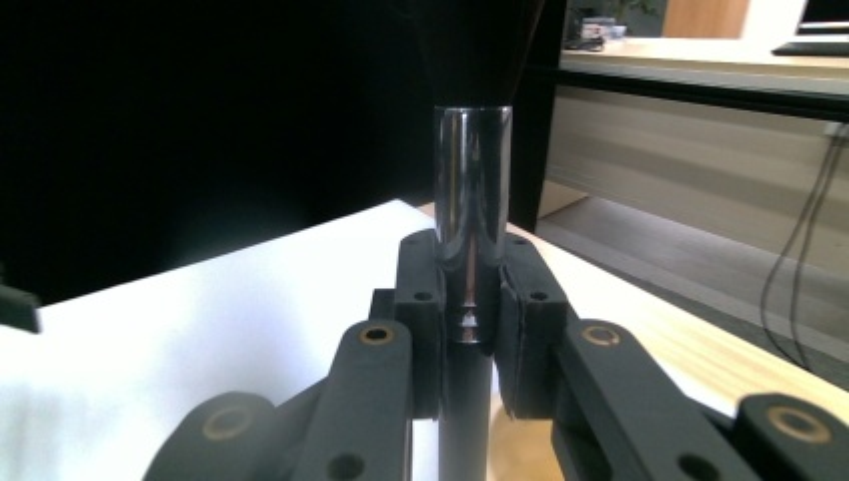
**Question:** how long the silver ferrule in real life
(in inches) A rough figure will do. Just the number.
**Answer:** 2

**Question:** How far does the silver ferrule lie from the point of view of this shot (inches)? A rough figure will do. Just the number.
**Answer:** 3

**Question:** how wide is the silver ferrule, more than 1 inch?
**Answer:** No.

